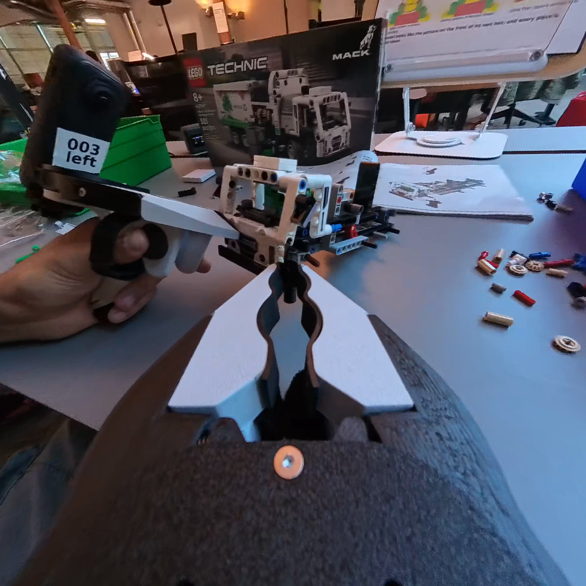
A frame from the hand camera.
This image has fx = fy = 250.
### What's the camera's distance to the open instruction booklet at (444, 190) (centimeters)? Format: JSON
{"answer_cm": 35.6}

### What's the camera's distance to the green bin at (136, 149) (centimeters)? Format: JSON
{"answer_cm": 51.1}

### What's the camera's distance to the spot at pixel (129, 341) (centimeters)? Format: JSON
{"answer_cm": 21.6}

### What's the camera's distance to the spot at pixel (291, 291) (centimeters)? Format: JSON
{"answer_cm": 15.0}

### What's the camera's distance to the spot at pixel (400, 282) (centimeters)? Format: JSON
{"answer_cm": 23.4}

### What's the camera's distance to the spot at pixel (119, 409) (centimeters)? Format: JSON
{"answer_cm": 6.3}

